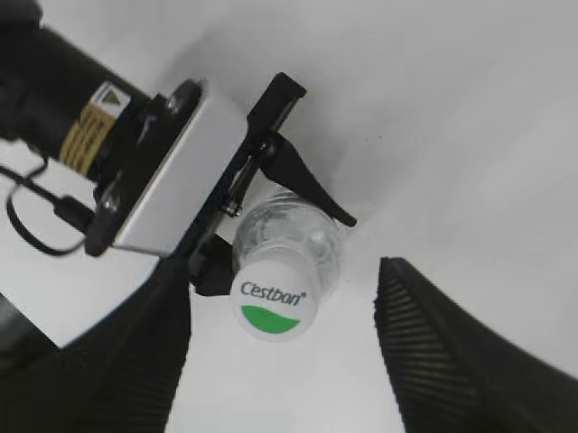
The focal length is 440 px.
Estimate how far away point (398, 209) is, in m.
0.323
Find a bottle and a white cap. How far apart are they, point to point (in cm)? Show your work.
Bottle: at (287, 244), depth ≈ 17.2 cm
White cap: at (275, 289), depth ≈ 15.4 cm
Offset across the image ≈ 1.5 cm
Depth offset = 17.2 − 15.4 = 1.8 cm
Straight-line distance = √(offset across the image² + depth offset²) = √(1.5² + 1.8²) = 2.3 cm
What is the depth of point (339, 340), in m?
0.334
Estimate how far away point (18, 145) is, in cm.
33.9
